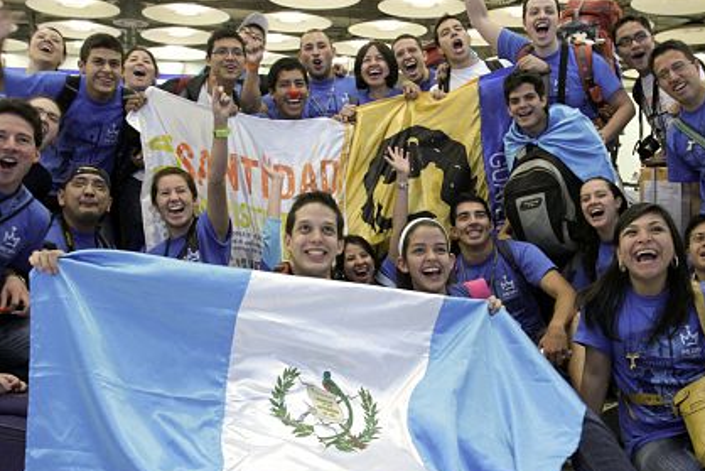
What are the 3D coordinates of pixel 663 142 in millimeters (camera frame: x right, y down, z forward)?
(1680, -499, 4380)

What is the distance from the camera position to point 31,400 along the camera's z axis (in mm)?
2476

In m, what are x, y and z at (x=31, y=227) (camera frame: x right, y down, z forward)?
(-1.21, -0.03, 3.20)

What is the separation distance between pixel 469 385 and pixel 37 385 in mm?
1330

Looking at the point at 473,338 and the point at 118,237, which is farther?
the point at 118,237

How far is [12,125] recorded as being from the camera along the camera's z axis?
121 inches

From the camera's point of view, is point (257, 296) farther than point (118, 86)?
No

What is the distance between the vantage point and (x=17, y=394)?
2794mm

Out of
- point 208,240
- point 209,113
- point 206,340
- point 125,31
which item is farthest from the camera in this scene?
point 125,31

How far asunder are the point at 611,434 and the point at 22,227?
7.38 feet

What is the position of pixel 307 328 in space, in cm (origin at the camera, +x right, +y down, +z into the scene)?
(-14, 30, 267)

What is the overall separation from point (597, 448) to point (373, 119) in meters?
2.37

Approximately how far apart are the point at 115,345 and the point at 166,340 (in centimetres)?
15

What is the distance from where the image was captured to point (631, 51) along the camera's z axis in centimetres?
456

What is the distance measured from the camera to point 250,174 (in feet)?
14.2

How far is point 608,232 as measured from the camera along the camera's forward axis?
3451mm

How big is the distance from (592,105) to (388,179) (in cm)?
119

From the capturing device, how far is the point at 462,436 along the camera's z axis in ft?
8.31

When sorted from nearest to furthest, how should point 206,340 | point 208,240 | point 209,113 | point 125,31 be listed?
point 206,340 → point 208,240 → point 209,113 → point 125,31

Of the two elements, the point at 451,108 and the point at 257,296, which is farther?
the point at 451,108

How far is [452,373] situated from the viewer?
8.72 ft

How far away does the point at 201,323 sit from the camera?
8.74ft

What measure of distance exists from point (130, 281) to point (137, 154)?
1655 mm
